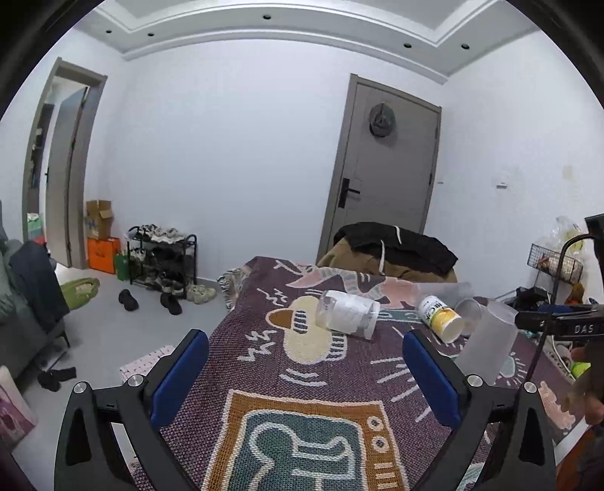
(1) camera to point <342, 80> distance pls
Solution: Point <342, 80> sits about 1.47 m away.
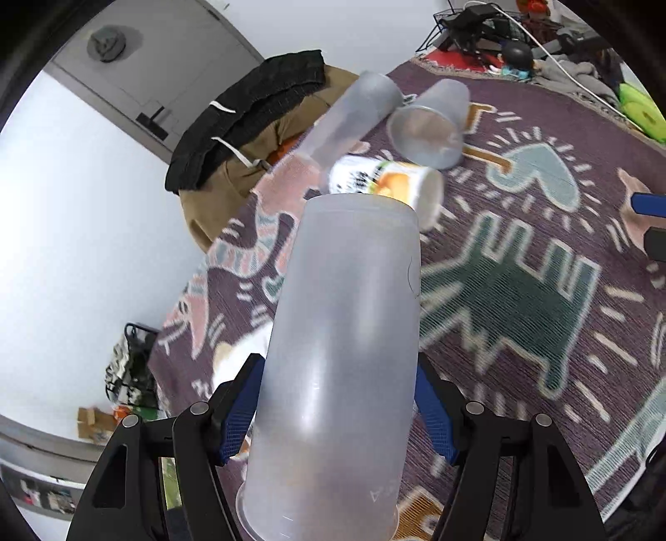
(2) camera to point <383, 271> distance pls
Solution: Point <383, 271> sits about 0.10 m away.
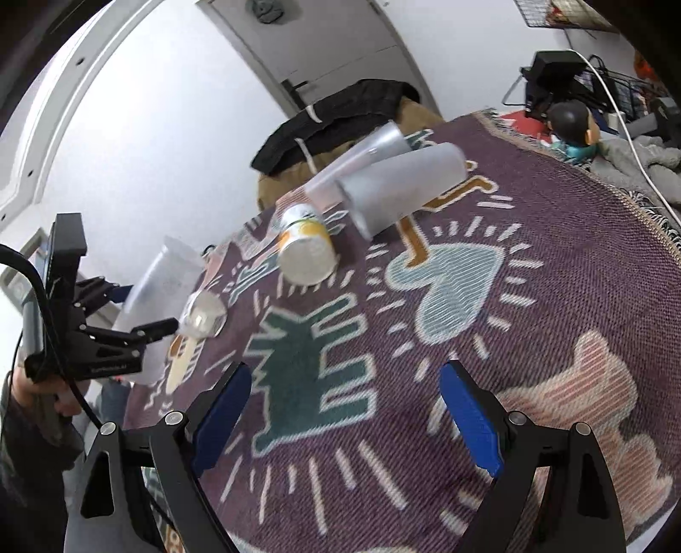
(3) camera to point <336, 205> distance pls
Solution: Point <336, 205> sits about 0.43 m away.
